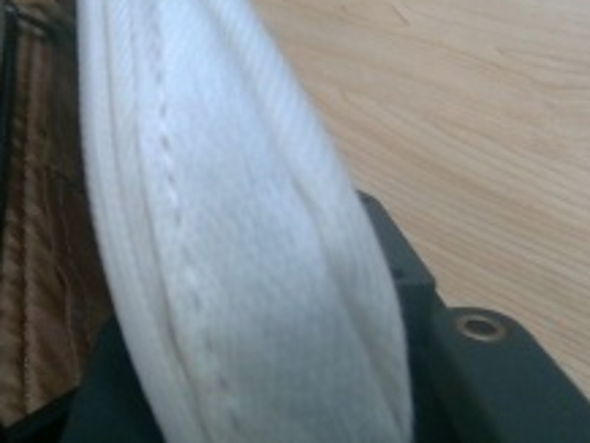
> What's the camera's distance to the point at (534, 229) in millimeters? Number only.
177
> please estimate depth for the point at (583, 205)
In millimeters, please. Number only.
182
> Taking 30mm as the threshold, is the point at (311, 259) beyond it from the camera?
Yes.
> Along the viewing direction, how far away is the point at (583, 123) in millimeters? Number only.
203
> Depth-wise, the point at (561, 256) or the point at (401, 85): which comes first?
point at (561, 256)
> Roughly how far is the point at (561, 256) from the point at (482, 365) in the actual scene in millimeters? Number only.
112
